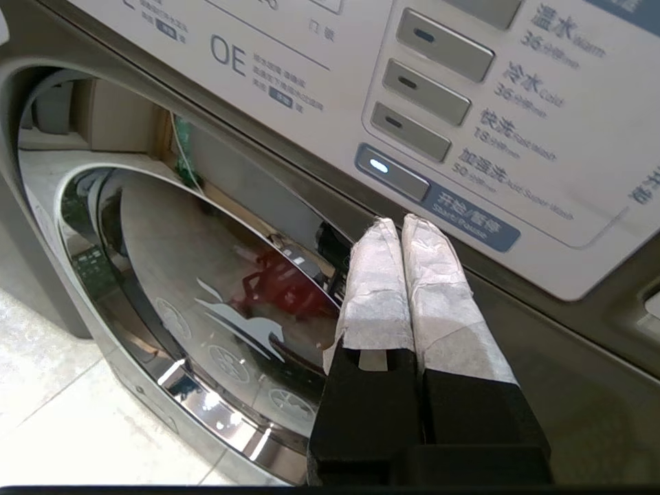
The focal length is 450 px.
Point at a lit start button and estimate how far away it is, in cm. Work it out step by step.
Position in the image: (397, 171)
Endpoints: (358, 155), (426, 194)
Span in pixels = √((426 - 358)² + (194 - 155)²) = 78 px
Physical span ≈ 3.1 cm
Depth = focal length × physical span / span in pixels = 450 × 3.1 / 78 = 17.9 cm
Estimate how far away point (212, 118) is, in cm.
21.0
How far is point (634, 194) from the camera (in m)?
0.132
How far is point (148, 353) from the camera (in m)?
0.586
